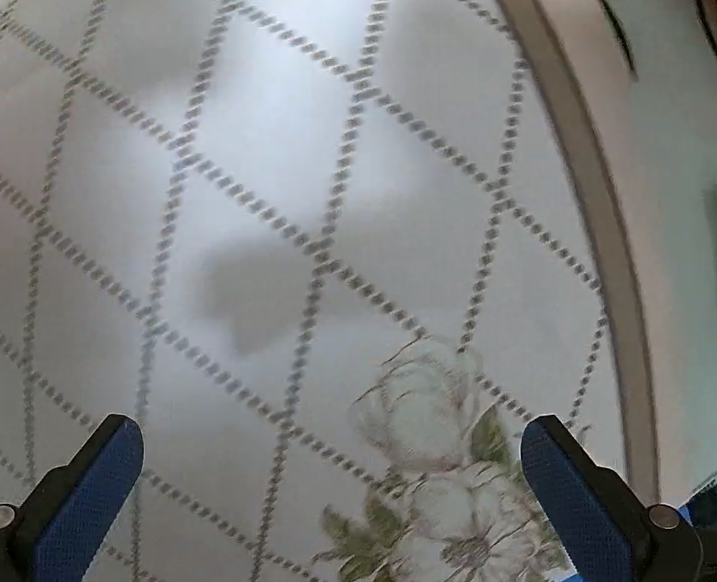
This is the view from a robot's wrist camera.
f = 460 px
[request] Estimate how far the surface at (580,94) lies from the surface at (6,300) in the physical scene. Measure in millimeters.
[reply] Around 364 mm.
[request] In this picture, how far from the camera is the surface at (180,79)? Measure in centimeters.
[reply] Around 21.0 cm.
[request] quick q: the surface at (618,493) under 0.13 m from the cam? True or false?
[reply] True.
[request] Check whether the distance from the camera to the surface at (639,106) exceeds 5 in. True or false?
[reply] True.
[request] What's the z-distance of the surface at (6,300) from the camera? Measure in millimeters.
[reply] Around 217 mm.
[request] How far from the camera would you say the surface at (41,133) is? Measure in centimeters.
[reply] Around 20.7 cm.
